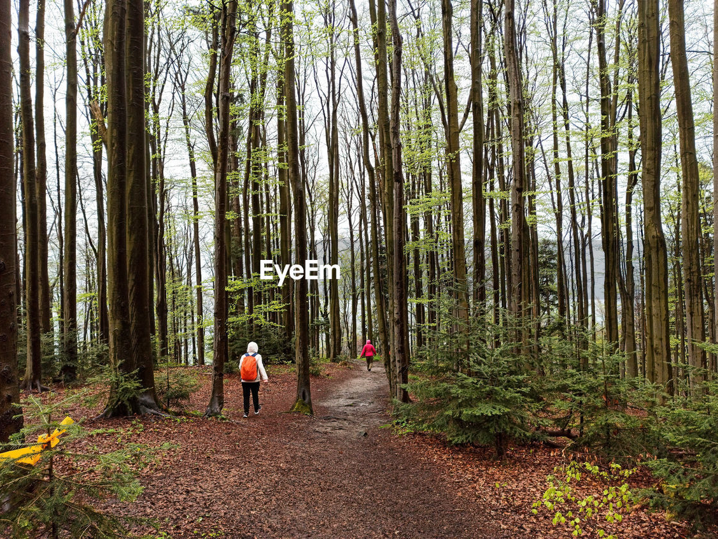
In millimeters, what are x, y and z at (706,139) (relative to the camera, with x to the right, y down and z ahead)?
(12738, -4772, 14926)

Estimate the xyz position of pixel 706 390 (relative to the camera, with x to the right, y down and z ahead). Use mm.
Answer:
(4482, 1563, 5242)

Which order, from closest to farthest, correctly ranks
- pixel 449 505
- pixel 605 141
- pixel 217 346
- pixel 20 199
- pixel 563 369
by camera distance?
pixel 449 505
pixel 563 369
pixel 217 346
pixel 605 141
pixel 20 199

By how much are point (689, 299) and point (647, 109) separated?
3690 mm

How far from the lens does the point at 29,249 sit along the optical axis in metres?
9.31

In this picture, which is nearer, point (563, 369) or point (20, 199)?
point (563, 369)

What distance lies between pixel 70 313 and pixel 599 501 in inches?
530

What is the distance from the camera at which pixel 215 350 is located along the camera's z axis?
844 centimetres

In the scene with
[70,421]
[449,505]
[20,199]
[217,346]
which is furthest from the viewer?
[20,199]

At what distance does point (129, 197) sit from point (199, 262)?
59.7 feet

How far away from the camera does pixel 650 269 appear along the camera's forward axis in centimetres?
781

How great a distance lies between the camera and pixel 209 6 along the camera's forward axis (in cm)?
868

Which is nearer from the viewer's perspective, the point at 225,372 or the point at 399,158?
the point at 399,158

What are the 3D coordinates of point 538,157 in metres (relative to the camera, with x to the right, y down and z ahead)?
(8.51, -5.30, 19.40)

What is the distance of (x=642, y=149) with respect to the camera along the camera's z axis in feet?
26.2

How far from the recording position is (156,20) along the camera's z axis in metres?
14.2

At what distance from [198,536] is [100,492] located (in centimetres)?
191

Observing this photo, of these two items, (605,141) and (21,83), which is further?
(605,141)

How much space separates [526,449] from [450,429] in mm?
1241

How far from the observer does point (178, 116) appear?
19333mm

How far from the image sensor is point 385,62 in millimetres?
9550

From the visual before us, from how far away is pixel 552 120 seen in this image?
16.3m

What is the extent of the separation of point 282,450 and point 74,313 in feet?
29.9
